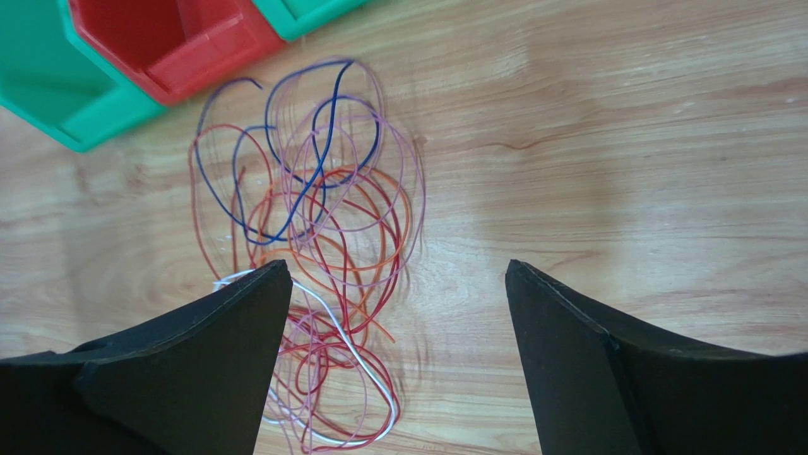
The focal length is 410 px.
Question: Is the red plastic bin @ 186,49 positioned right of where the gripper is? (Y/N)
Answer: N

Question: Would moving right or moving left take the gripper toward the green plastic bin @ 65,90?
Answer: left

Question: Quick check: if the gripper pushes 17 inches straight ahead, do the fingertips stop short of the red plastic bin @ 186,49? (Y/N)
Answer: N

